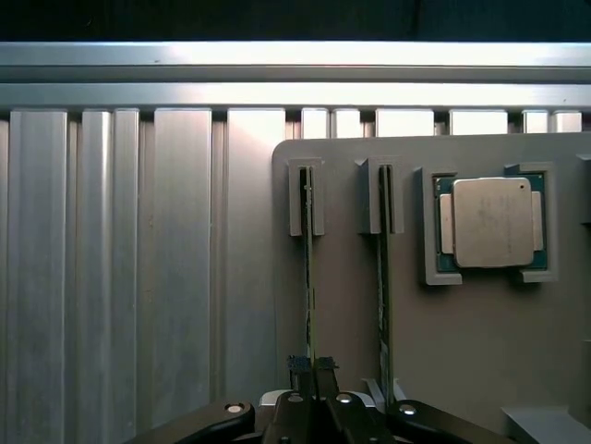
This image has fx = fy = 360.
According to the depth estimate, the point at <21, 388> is 7.6 in from the camera.
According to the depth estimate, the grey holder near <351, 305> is 7.3 in from the camera.
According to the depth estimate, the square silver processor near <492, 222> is 6.7 in from the camera.
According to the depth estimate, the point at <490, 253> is 6.7 in from the camera.
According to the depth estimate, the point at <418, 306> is 7.3 in from the camera.
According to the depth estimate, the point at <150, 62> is 7.7 in from the camera.
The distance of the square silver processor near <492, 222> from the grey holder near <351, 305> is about 3.1 in.
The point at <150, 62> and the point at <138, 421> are 7.6 in apart.
